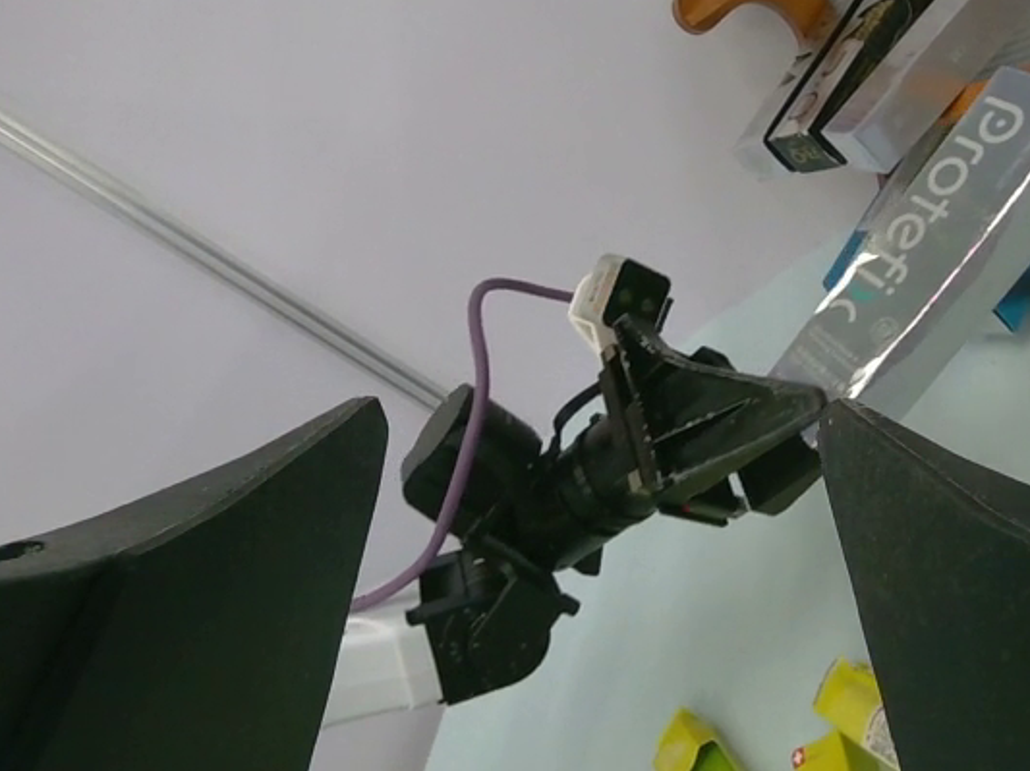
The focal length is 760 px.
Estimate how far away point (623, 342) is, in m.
0.39
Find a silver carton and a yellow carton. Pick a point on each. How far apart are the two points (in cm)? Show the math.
Silver carton: pixel (1015, 167), depth ≈ 27.9 cm
Yellow carton: pixel (694, 762), depth ≈ 49.6 cm
Gap in the image plane ≈ 35.9 cm
Depth gap = 49.6 - 27.9 = 21.7 cm
Straight-line distance = √(gap in the image plane² + depth gap²) = √(35.9² + 21.7²) = 41.9 cm
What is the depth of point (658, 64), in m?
0.71
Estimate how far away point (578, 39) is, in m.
0.71
